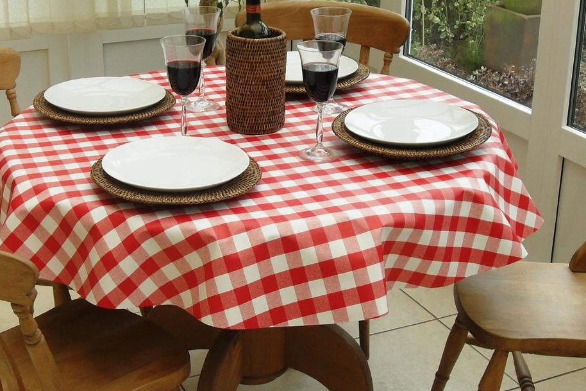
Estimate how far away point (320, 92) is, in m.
1.50
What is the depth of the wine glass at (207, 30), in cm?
179.4
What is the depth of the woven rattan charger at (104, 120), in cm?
172.1
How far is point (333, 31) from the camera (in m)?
1.77
